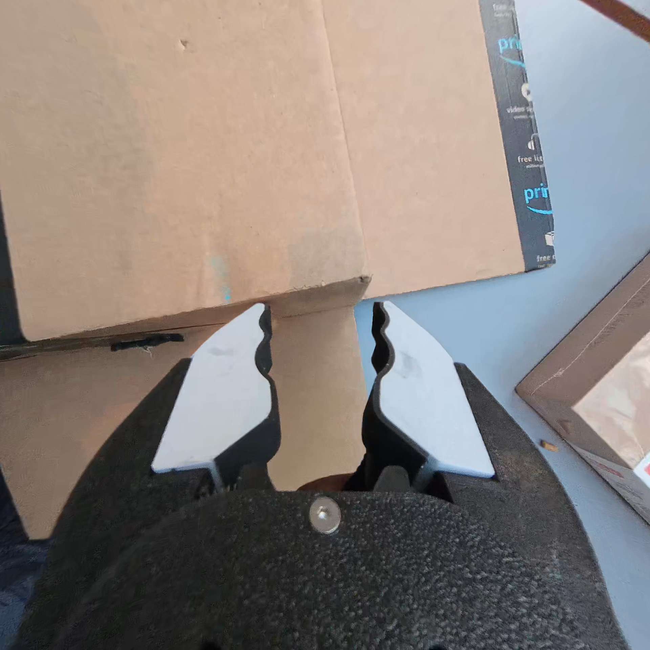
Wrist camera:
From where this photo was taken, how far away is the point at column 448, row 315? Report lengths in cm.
The point at column 448, row 315 sits about 27.6 centimetres away.
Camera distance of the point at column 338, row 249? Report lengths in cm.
Approximately 13.7 centimetres.
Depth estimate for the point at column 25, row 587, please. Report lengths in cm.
Its depth is about 27.8 centimetres.
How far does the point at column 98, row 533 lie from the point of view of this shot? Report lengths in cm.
It's 5.0 centimetres away.
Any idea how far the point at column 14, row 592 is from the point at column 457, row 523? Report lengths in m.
Just about 0.461 metres.
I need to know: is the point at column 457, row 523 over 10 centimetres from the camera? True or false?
False.
